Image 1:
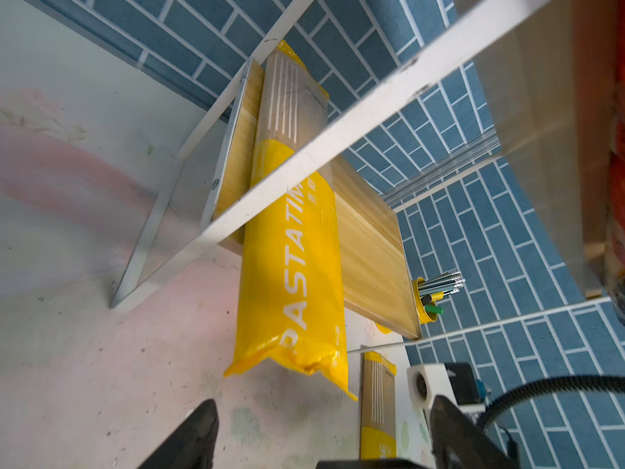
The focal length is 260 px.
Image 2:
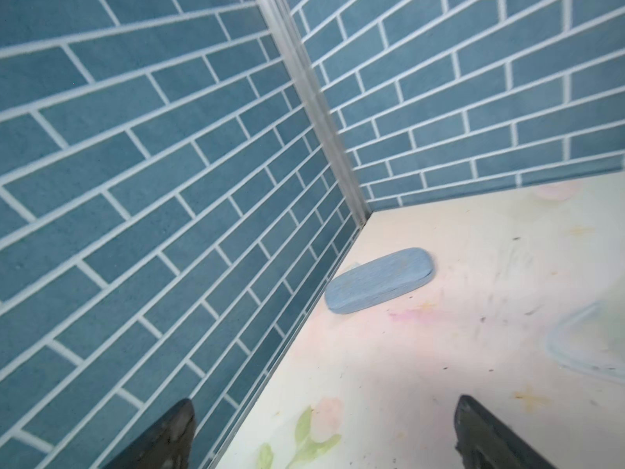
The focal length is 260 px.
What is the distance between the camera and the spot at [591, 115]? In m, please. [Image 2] approx. 0.361 m
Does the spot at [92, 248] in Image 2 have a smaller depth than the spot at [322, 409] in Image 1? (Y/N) Y
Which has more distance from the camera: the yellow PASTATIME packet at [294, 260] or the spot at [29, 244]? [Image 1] the spot at [29, 244]
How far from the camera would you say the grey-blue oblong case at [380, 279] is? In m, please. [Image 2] approx. 0.375 m
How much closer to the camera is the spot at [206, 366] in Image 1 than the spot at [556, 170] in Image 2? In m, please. 0.133 m
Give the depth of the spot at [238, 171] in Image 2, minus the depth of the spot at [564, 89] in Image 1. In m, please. 0.325 m
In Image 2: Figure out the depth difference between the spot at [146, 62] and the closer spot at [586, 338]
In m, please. approx. 0.129 m
